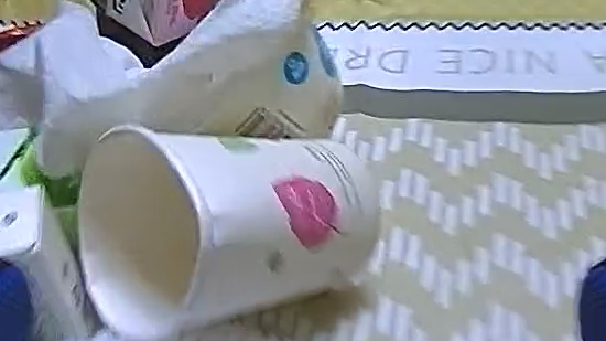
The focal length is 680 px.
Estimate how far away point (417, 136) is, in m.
0.312
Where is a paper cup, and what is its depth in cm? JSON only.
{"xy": [222, 231], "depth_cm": 17.9}
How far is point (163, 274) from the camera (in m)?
0.207
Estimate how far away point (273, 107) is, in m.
0.248
